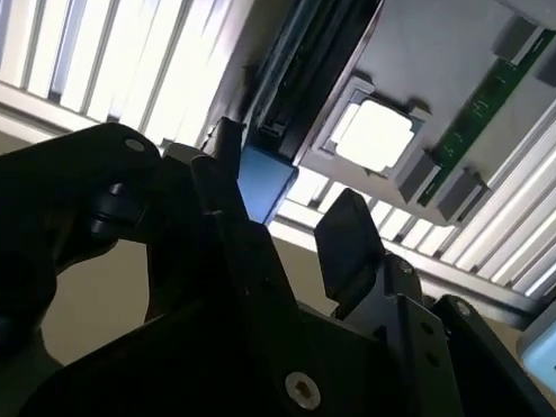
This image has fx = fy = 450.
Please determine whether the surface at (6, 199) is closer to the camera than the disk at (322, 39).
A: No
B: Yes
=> B
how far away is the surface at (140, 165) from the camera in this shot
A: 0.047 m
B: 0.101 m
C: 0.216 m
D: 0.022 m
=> B
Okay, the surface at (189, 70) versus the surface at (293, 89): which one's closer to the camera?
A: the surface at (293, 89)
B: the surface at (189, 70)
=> A
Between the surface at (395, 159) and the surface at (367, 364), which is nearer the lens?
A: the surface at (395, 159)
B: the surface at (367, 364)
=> B
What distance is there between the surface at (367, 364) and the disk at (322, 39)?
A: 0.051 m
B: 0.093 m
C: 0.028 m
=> B
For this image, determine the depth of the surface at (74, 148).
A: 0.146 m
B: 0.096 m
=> B
